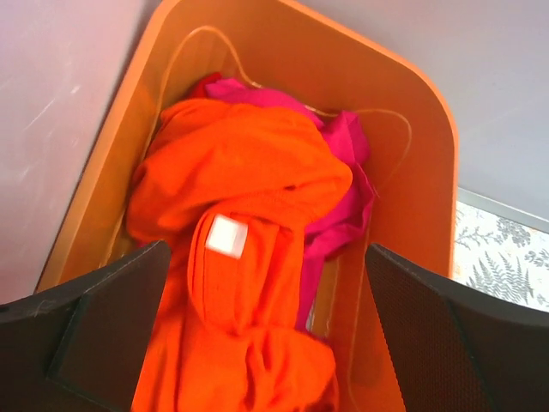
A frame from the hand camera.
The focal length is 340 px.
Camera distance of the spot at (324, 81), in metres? 0.343 metres
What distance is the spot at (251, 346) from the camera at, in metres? 0.262 metres
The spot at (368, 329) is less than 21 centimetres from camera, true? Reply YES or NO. NO
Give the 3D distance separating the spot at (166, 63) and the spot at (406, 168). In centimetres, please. 25.1 centimetres
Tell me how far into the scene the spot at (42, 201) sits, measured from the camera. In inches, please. 6.4 inches
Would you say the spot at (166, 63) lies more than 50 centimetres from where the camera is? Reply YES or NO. NO
